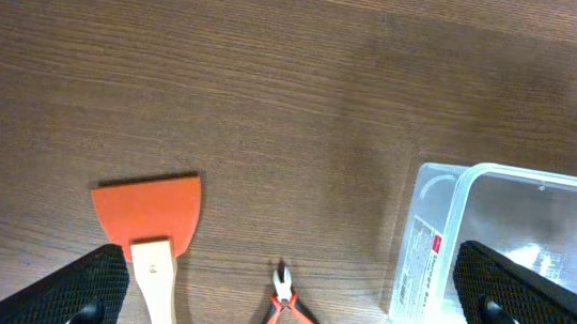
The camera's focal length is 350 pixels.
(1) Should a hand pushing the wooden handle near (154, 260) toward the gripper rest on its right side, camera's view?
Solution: No.
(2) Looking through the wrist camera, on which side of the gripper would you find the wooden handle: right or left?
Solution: Left.
